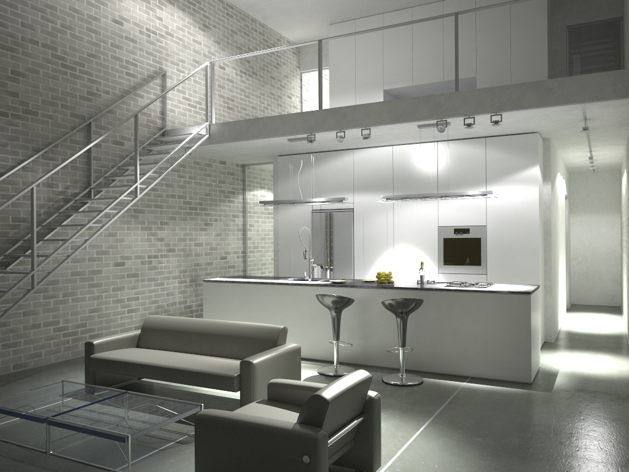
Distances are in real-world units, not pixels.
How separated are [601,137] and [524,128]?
5.07 ft

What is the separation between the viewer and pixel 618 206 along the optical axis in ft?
39.4

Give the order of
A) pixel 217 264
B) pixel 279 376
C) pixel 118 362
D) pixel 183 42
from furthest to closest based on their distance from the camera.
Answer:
pixel 217 264, pixel 183 42, pixel 118 362, pixel 279 376

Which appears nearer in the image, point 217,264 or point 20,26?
point 20,26

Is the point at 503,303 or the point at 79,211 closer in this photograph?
the point at 503,303

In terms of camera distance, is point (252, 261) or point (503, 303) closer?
point (503, 303)

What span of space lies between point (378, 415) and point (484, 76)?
7941 mm

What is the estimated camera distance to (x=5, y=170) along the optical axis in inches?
251

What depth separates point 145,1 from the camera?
8.36 m

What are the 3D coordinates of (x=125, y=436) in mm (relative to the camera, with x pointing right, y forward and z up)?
(-1260, 3633, -1334)

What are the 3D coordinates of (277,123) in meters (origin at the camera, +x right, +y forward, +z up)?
(-0.52, 7.68, 1.58)

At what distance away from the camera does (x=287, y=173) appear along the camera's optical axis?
935 cm

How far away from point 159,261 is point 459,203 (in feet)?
15.4

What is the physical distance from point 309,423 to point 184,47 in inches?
304

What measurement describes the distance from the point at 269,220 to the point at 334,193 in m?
1.85

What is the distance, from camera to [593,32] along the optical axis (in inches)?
387

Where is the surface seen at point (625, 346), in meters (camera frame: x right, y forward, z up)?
(4.36, 7.65, -1.56)

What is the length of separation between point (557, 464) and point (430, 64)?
8.18 metres

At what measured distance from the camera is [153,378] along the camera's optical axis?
16.5ft

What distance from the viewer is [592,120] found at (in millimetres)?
6802

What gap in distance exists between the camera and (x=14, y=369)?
6460 millimetres

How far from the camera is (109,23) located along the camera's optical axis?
305 inches

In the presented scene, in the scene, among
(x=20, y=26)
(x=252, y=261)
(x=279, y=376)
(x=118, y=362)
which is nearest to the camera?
(x=279, y=376)
